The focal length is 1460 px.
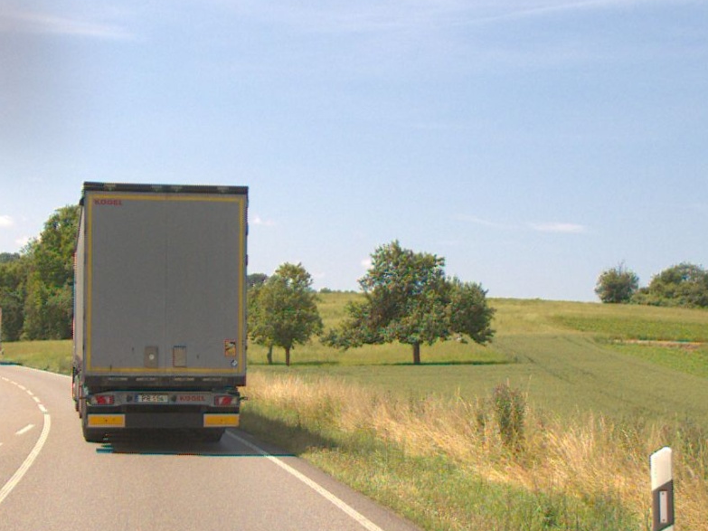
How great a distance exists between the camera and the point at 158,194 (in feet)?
71.7

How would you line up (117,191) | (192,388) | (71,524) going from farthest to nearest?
1. (192,388)
2. (117,191)
3. (71,524)

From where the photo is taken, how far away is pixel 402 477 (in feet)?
57.9

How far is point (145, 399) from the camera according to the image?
21960 mm

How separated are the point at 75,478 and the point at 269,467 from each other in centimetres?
301

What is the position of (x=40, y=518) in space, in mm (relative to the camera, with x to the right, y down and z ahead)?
(-2883, 2220, 13195)

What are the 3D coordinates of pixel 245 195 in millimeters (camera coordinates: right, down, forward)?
(-1641, -1001, 22095)

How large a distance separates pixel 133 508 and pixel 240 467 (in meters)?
5.16

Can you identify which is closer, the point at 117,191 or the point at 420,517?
the point at 420,517

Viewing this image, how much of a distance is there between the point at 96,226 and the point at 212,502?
7.50 m

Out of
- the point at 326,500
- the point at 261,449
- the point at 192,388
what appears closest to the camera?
the point at 326,500

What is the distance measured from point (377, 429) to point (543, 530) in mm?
13284

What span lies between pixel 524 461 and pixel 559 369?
61.7 m

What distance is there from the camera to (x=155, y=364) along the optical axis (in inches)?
854

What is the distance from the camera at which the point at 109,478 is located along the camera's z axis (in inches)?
694

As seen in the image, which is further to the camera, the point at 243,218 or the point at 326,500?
the point at 243,218

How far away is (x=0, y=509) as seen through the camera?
46.1 feet

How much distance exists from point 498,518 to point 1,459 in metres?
9.63

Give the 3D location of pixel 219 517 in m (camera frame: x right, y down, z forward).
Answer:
(-1.26, 2.25, 13.56)

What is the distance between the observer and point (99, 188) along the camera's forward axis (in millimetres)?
21570

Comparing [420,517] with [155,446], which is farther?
[155,446]

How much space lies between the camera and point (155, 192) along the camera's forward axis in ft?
71.8

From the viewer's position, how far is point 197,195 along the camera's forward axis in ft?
72.1
